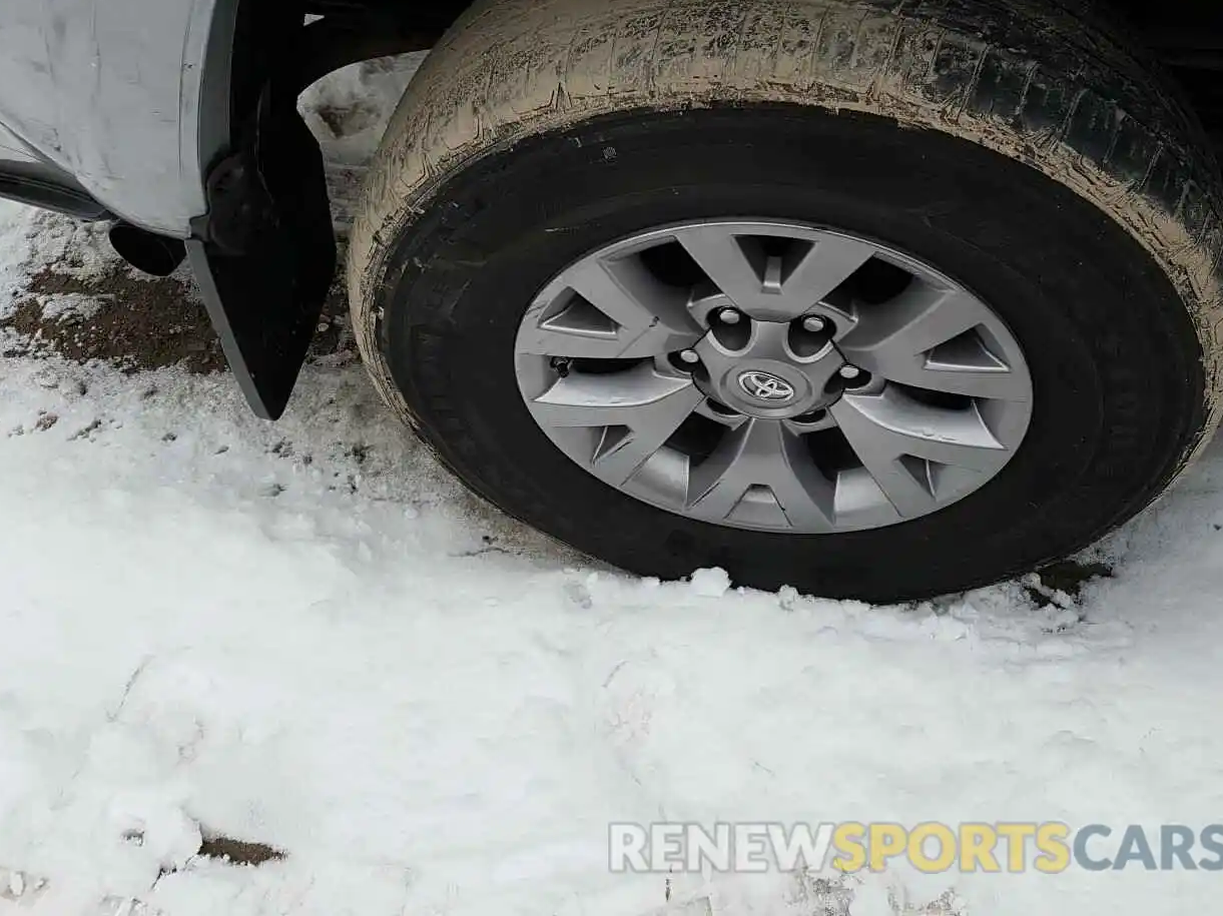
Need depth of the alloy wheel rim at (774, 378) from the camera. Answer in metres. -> 1.439
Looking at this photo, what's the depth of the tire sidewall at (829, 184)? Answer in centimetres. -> 127.9
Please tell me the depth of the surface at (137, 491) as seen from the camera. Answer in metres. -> 1.774
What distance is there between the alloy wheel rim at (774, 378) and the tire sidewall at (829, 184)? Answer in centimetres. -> 22.7
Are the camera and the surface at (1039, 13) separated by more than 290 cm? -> no
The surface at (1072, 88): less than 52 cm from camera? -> no
